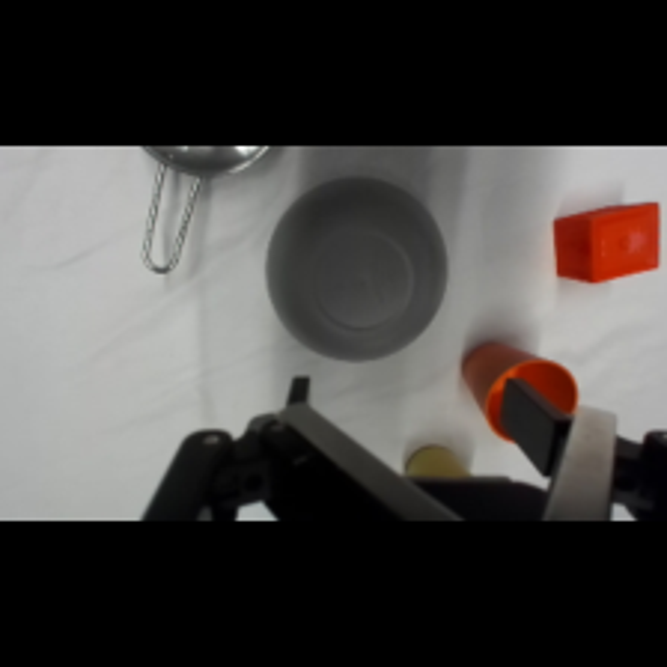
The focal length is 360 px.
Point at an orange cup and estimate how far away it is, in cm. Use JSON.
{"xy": [486, 373], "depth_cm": 33.4}
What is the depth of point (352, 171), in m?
0.336
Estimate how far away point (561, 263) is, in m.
0.356
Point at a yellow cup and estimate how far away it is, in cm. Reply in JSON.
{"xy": [436, 460], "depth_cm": 38.9}
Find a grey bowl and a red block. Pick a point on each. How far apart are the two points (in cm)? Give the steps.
Grey bowl: at (358, 269), depth ≈ 30.1 cm
Red block: at (605, 242), depth ≈ 30.9 cm
Gap in the image plane ≈ 21.4 cm
Depth gap = 30.9 - 30.1 = 0.8 cm
Straight-line distance = sqrt(gap in the image plane^2 + depth gap^2) = sqrt(21.4^2 + 0.8^2) = 21.4 cm
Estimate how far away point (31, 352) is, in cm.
36.6
